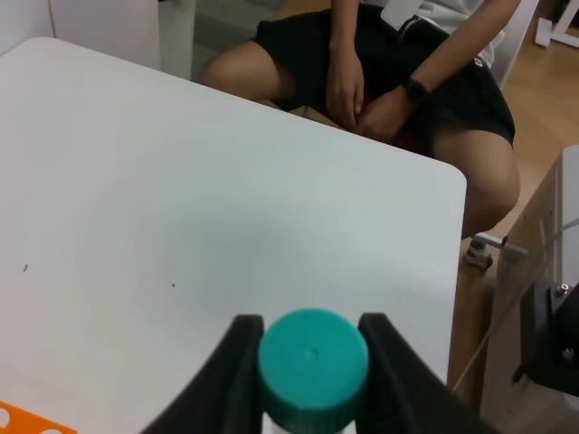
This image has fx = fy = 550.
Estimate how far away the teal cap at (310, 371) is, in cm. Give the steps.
True size ≈ 1.9 cm
Endpoints: (258, 371), (368, 371)
Apparent size = 368 − 258 = 110 px
Depth = focal length × true size ÷ apparent size = 550 × 1.9 ÷ 110 = 9.5 cm
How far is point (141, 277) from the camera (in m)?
0.46
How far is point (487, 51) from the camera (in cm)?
118.1
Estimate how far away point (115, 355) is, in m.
0.40
